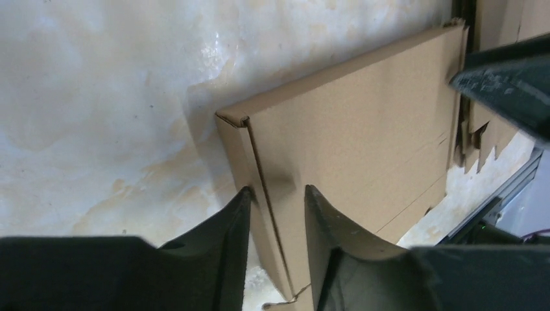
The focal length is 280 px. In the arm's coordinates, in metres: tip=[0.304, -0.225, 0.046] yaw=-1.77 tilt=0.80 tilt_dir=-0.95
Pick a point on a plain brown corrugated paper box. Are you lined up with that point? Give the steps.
Plain brown corrugated paper box: at (348, 132)
Where the gripper would land if lowered straight down: (278, 191)
Offset right in the picture ≈ 0.052 m
Offset up in the picture ≈ 0.025 m
Picture right, in the arm's axes = (cos(yaw), sin(yaw)) = (cos(-1.77), sin(-1.77)) = (-0.198, -0.980)
Picture up, in the arm's axes = (-sin(yaw), cos(yaw)) = (0.980, -0.198)
Move = offset right × picture right + offset up × picture up = 0.052 × (-0.198, -0.980) + 0.025 × (0.980, -0.198) = (0.014, -0.056) m
New position = tip + move = (0.304, -0.225) + (0.014, -0.056) = (0.318, -0.281) m
Distance to move = √(0.014² + (-0.056)²) = 0.058 m
Lined up (within 0.02 m)? 0.058 ≥ 0.02, so no
